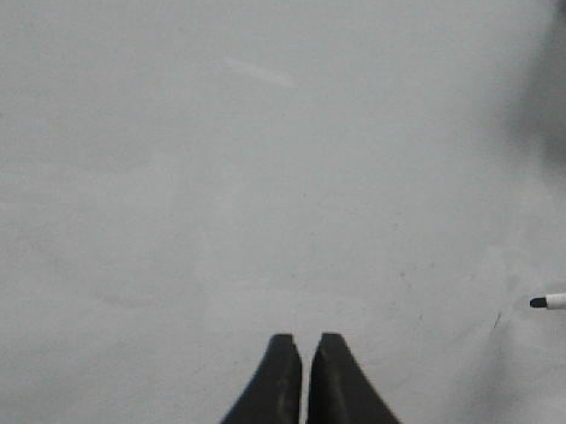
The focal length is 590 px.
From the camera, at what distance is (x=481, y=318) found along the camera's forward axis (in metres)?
0.27

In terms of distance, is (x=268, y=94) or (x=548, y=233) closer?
(x=268, y=94)

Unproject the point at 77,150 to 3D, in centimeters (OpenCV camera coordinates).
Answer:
(-5.7, -1.7, 16.9)

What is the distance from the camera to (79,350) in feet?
0.63

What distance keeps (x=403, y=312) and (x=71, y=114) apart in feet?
0.50

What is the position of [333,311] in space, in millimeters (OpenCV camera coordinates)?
(20, 39, 231)

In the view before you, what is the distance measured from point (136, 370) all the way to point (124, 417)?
0.02m

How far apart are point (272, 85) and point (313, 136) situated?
23mm

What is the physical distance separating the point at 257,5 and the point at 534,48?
0.11m

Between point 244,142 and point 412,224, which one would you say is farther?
point 412,224

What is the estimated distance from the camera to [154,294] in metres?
0.20

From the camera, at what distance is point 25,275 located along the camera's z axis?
0.580ft

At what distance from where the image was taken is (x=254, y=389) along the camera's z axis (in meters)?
0.09

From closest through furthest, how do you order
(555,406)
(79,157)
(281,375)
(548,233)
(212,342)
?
(281,375)
(79,157)
(212,342)
(548,233)
(555,406)

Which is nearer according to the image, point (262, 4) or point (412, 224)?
point (262, 4)

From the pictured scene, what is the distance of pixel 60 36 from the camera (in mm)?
157

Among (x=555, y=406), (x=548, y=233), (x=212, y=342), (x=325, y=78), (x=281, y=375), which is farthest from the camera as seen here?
(x=555, y=406)

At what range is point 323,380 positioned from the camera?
93mm

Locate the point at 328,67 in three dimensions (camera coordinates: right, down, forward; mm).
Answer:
(15, -46, 190)

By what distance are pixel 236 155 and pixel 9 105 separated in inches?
2.54

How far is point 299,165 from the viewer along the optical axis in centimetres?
19.9

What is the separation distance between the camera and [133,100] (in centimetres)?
17.0

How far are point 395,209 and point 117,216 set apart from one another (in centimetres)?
10.2
